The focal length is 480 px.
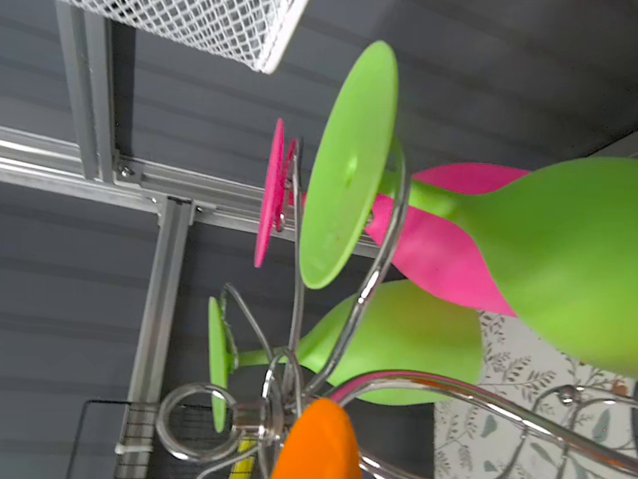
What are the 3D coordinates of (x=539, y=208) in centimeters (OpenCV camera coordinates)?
(7.5, -1.0, 15.9)

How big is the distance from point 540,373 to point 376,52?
1.424 ft

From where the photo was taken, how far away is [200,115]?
0.493 metres

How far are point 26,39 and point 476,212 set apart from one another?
1.372 feet

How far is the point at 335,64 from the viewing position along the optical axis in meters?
0.401

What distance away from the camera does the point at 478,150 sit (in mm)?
508

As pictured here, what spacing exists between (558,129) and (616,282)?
0.358m

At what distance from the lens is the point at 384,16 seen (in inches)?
13.69

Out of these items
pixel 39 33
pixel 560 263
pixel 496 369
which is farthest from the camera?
pixel 496 369

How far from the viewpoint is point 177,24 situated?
0.187 m

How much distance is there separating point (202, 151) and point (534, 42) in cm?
36.4

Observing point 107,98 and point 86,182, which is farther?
point 86,182

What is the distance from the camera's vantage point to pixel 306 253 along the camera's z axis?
16.7 cm

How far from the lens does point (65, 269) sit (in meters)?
0.577

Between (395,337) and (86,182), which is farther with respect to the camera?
(86,182)

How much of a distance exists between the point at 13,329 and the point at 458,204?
54.5 centimetres

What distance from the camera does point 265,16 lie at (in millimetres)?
176

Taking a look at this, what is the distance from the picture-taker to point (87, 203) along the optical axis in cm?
60.3

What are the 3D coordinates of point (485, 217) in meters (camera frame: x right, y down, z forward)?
(0.057, -0.007, 0.162)

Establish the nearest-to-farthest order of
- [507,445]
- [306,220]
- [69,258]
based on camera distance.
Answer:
[306,220], [507,445], [69,258]

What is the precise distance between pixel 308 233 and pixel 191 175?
477 mm

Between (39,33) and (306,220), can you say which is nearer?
(306,220)

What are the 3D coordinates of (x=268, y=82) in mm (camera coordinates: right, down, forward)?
(-44, -132, 433)
